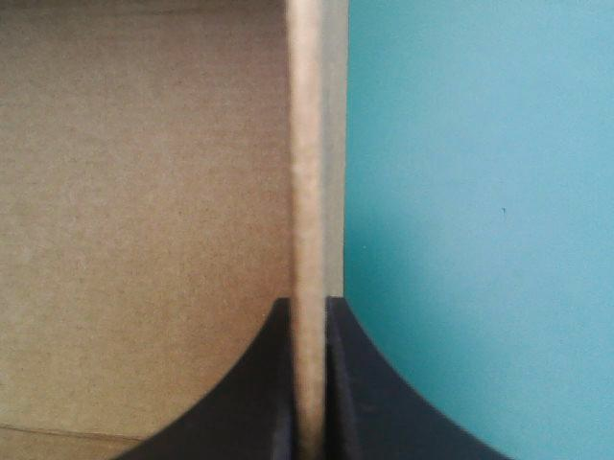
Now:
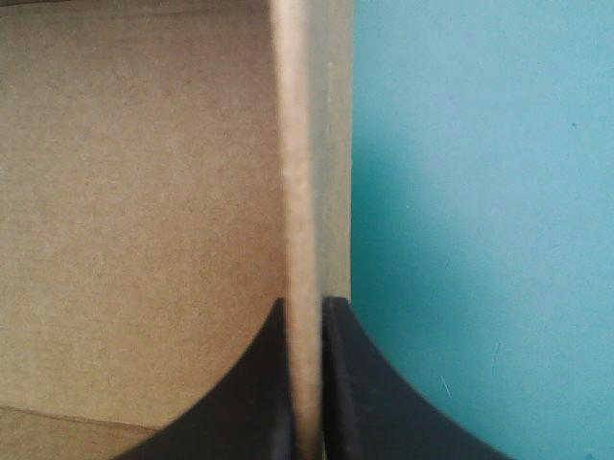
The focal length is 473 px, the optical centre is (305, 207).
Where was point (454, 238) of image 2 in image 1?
[394, 277]
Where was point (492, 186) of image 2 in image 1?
[431, 242]
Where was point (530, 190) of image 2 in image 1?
[459, 251]
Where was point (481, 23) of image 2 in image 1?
[447, 115]
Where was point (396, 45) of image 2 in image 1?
[381, 119]
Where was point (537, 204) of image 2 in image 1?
[463, 263]
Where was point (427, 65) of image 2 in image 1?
[401, 139]
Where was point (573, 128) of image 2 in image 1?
[501, 210]
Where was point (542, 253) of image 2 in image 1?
[459, 302]
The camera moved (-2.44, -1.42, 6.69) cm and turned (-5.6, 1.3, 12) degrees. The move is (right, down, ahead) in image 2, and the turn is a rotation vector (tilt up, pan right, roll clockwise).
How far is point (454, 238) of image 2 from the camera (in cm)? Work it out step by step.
Match in image 1: (394, 277)
Lens distortion: small
Corrected for the turn = (394, 277) rotated by (5.6, -1.3, -12) degrees = (390, 212)
Shift in x = 390 - 454 = -64 px
Pixels from centre = 390 - 305 = 85 px
Depth = (focal length * move right - pixels from centre * move ahead) / shift = (473 * (-2.44) - 85 * 6.69) / (-64) = (-1154.12 - 568.65) / (-64) = -1722.77 / (-64) = 26.9 cm
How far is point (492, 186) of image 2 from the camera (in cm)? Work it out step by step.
Match in image 1: (431, 242)
Lens distortion: small
Corrected for the turn = (431, 242) rotated by (5.6, -1.3, -12) degrees = (419, 170)
Shift in x = 419 - 492 = -73 px
Pixels from centre = 419 - 305 = 114 px
Depth = (focal length * move right - pixels from centre * move ahead) / shift = (473 * (-2.44) - 114 * 6.69) / (-73) = (-1154.12 - 762.66) / (-73) = -1916.78 / (-73) = 26.3 cm
